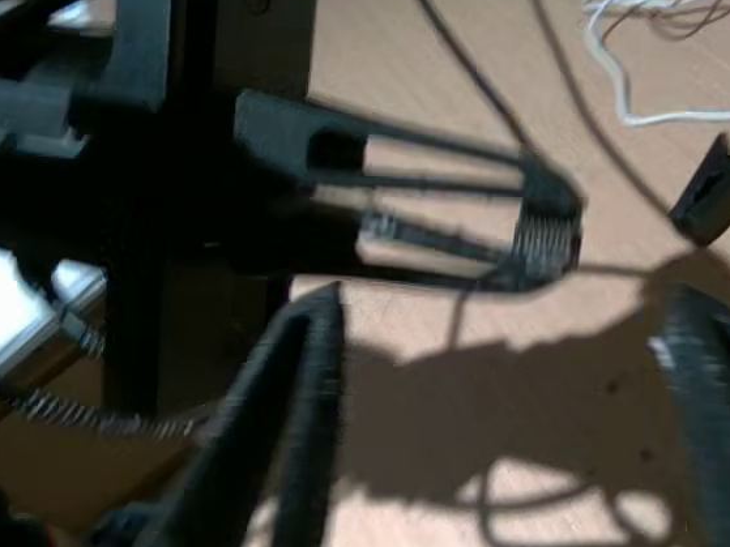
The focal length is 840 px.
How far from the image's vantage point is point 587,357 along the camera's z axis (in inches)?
15.71

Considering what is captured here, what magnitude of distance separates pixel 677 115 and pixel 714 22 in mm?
69

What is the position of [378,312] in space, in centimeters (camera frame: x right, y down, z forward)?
(0.8, 2.3, 49.7)

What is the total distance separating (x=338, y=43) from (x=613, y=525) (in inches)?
17.96

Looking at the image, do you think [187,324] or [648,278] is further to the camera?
[648,278]

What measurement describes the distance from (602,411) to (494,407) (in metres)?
0.058

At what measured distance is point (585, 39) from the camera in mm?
523

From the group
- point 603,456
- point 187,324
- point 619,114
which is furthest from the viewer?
point 619,114

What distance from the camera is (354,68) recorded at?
2.128 ft

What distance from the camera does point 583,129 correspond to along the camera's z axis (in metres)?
0.482

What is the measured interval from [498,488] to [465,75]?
0.974 feet

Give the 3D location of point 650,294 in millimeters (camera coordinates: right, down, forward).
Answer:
(138, 10, 398)

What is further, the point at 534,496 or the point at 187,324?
the point at 534,496

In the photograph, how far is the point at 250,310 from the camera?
0.215 meters

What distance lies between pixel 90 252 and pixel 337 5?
0.562 m

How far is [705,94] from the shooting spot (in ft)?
1.459

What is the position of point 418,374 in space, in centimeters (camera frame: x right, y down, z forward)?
(2.9, 5.5, 45.4)

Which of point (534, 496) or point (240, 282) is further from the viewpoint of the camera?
point (534, 496)

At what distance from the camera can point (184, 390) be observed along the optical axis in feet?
0.656

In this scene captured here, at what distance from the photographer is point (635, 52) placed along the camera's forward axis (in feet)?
1.620

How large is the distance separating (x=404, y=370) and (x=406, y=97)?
0.219 m

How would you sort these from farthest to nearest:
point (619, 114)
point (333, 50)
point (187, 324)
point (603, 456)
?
point (333, 50) > point (619, 114) > point (603, 456) > point (187, 324)

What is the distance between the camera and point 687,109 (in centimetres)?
44.7
